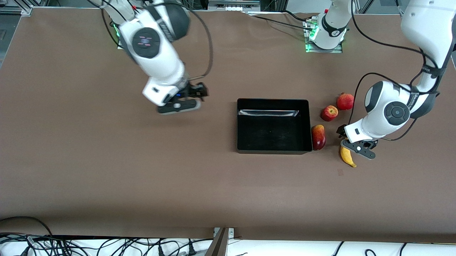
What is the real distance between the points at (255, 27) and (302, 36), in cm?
26.4
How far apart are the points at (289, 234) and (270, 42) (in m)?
0.957
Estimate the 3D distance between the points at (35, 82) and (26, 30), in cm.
35.7
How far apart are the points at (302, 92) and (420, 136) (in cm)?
58.5
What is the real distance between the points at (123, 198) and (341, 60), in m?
1.270
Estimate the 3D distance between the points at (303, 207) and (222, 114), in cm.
55.5
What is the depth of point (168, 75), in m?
0.564
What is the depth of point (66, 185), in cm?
102.6
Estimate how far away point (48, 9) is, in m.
1.343
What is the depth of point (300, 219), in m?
0.983
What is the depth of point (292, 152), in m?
1.076
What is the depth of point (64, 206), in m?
0.998
